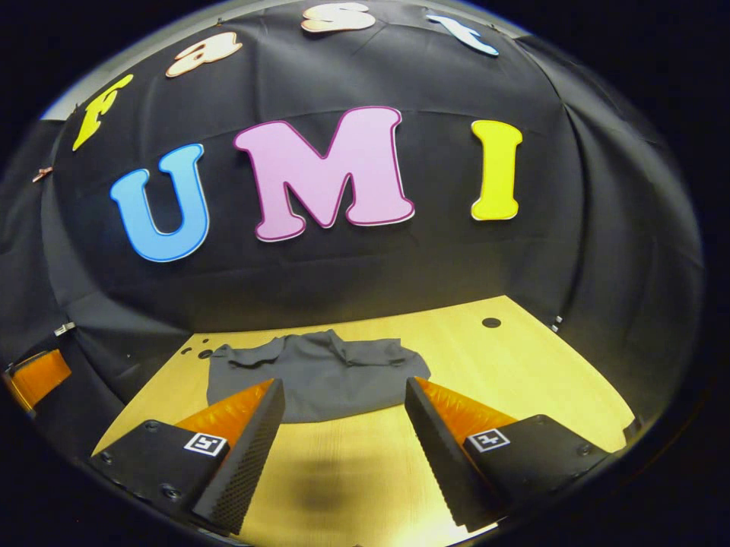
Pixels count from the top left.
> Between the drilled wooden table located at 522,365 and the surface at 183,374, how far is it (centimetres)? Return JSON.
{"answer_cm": 83.6}
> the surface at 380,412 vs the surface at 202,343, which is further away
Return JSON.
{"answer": "surface at 202,343"}
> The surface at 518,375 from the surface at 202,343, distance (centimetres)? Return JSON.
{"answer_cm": 87.2}
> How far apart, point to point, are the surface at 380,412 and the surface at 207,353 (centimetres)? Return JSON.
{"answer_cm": 53.1}
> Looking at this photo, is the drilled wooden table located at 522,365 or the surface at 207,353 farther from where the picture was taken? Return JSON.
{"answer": "surface at 207,353"}
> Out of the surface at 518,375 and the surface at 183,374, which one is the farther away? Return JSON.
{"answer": "surface at 183,374"}
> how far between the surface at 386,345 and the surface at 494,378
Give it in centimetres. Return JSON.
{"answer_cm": 26.1}
